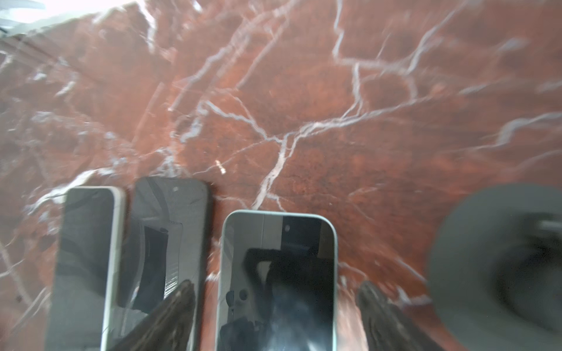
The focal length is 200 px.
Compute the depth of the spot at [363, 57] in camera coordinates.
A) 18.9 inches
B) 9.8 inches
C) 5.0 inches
C
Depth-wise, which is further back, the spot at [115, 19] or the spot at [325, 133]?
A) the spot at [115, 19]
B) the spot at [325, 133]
A
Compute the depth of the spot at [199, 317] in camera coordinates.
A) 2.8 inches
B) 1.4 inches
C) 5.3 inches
C
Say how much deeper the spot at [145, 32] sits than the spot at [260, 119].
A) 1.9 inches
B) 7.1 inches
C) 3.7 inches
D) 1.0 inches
A
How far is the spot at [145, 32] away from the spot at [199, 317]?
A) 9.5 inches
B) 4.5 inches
A
